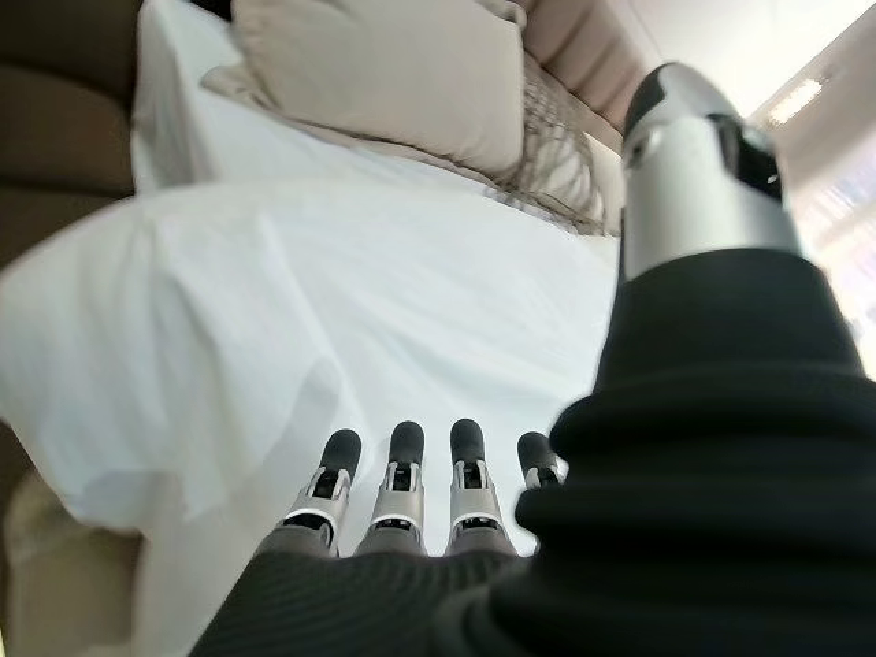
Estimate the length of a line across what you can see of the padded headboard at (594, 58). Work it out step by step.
Physical size: about 24.5 cm
Edges: (559, 79), (630, 38)
Apparent size = sqrt((630 - 559)^2 + (79 - 38)^2) = 82 px
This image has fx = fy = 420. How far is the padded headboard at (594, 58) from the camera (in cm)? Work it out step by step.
Distance from the camera = focal length * physical size / apparent size = 420 * 24.5 / 82 = 125.5 cm
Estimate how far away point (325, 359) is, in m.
0.25
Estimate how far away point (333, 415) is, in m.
0.24
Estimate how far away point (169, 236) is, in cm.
25.1
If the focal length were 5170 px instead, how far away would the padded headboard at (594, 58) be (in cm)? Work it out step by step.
Distance from the camera = focal length * physical size / apparent size = 5170 * 24.5 / 82 = 1544.7 cm
